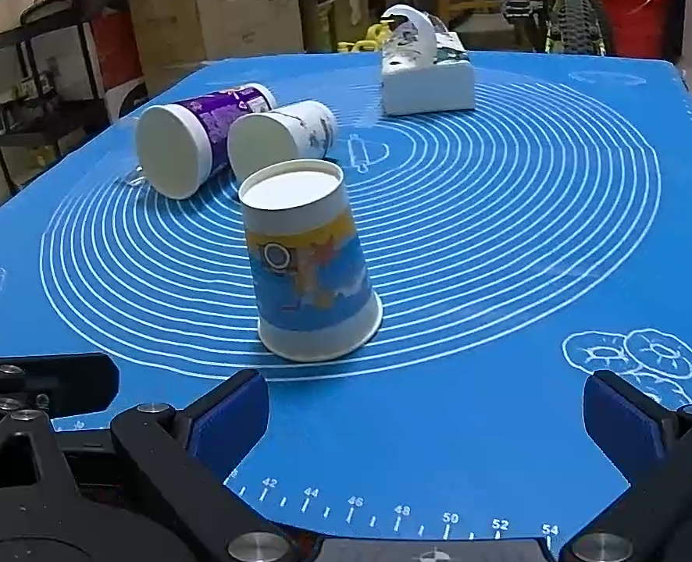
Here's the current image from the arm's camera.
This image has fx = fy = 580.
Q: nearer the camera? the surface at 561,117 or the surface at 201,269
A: surface at 201,269
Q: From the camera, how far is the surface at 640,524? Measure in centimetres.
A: 5.9
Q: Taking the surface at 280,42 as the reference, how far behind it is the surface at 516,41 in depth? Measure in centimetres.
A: 91.0
